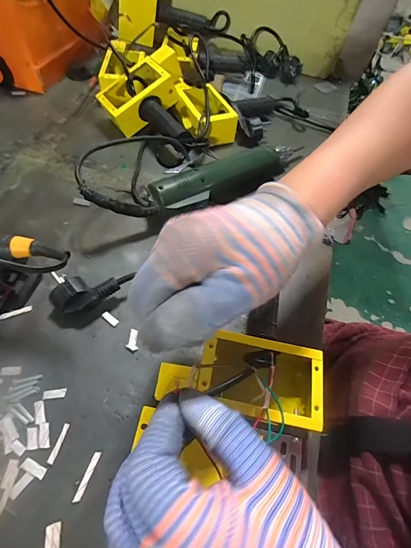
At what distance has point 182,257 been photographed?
0.506 feet

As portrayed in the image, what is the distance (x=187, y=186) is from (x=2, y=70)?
1.292 feet

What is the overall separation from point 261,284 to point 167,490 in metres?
0.10

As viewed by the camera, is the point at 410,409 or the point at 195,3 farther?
the point at 195,3

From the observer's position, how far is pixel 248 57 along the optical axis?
553 mm

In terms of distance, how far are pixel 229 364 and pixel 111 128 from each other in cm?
39.8

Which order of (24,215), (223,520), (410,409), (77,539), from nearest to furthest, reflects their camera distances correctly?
1. (223,520)
2. (77,539)
3. (410,409)
4. (24,215)

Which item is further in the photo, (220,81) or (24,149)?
(220,81)

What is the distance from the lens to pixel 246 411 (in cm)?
23.6

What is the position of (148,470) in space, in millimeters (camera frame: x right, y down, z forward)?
(-25, 87, 140)

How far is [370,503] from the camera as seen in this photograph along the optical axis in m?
0.29

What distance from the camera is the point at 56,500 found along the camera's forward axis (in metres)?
0.23

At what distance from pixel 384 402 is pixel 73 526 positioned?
297mm

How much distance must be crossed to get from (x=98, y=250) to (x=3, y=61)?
0.38 m

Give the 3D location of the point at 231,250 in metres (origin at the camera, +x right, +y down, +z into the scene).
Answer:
(0.013, -0.011, 0.155)

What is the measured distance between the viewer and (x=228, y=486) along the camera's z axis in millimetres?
153

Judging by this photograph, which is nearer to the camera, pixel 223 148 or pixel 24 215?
pixel 24 215

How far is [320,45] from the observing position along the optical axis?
572mm

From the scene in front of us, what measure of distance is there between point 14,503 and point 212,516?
18.2 cm

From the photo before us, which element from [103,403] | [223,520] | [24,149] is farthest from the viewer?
[24,149]

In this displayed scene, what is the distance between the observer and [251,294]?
0.16m

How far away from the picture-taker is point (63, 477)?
0.784 feet

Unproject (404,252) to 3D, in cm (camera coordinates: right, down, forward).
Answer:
(88.9, -9.5, 139.9)
